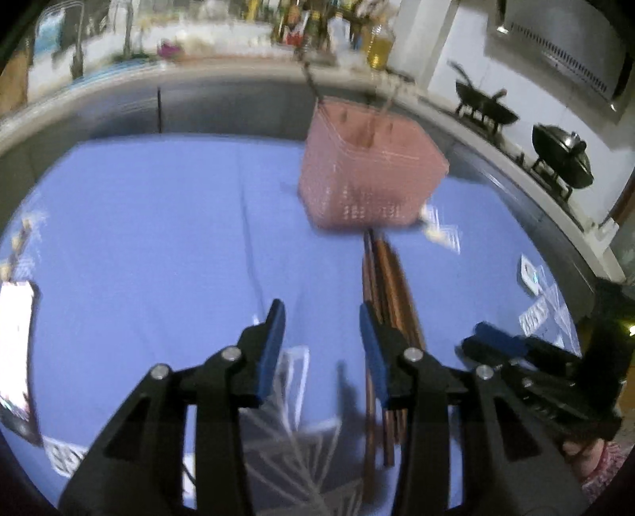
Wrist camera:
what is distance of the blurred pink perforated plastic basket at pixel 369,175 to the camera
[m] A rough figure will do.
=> Roughly 0.23 m.
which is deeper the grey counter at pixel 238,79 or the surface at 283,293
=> The grey counter at pixel 238,79.
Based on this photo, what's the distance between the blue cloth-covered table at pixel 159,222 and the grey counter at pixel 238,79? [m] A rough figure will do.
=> Roughly 0.48 m.
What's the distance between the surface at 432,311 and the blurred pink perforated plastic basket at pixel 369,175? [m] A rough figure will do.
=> Roughly 0.16 m.
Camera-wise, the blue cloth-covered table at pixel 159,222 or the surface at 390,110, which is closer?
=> The blue cloth-covered table at pixel 159,222.
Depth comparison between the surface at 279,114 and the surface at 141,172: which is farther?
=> The surface at 279,114.
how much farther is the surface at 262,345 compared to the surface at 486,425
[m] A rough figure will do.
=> Roughly 0.04 m.
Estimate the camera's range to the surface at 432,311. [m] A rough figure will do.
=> Roughly 0.25 m.
